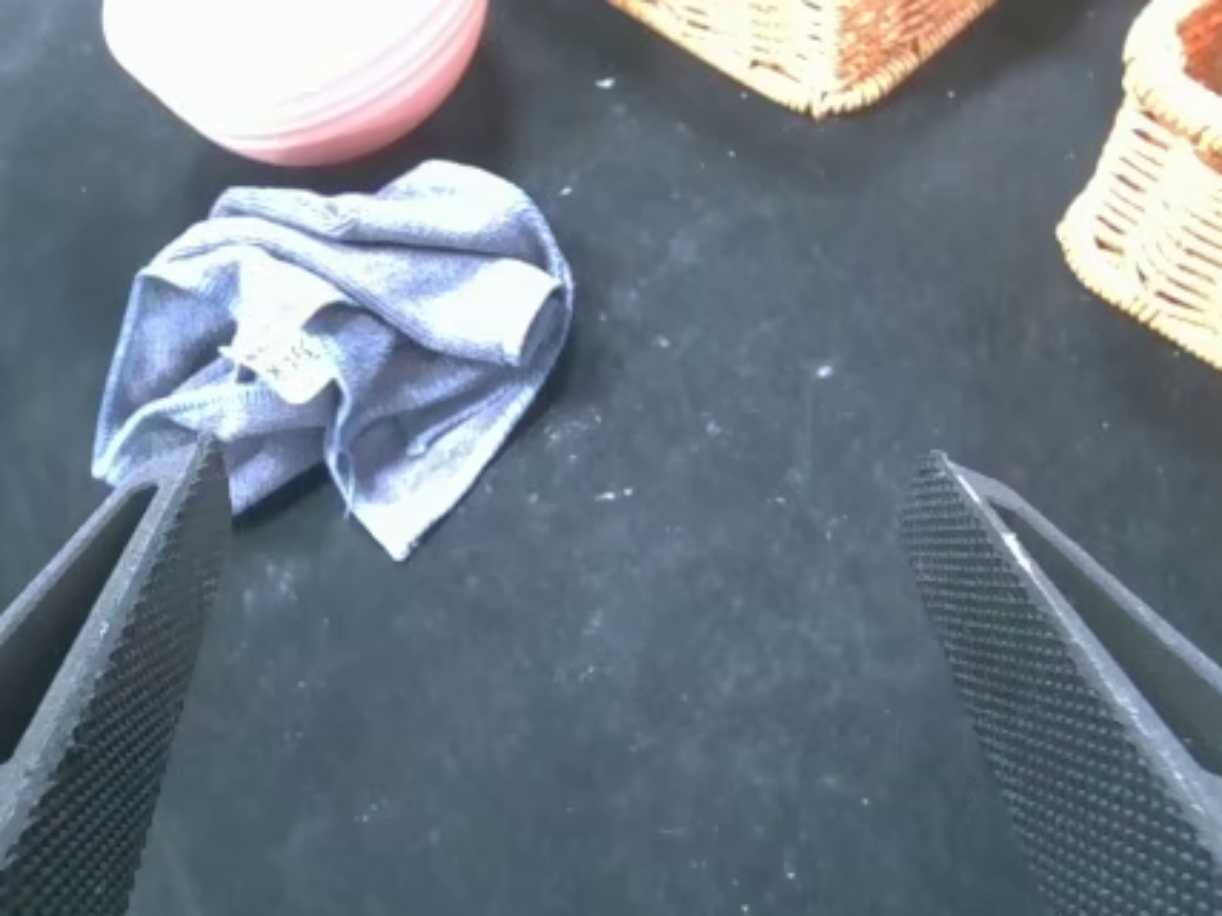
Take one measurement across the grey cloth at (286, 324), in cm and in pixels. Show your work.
Real size ≈ 13.5 cm
Opposite edges: (133, 285), (538, 390)
Apparent size = √((538 − 133)² + (390 − 285)²) = 418 px
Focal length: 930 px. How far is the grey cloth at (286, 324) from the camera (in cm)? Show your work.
Distance = focal length × real size / apparent size = 930 × 13.5 / 418 = 30.0 cm
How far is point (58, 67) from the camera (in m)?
0.461
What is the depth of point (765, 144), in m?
0.326
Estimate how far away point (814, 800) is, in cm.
23.5
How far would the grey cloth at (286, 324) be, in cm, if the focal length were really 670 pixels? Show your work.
Distance = focal length × real size / apparent size = 670 × 13.5 / 418 = 21.6 cm
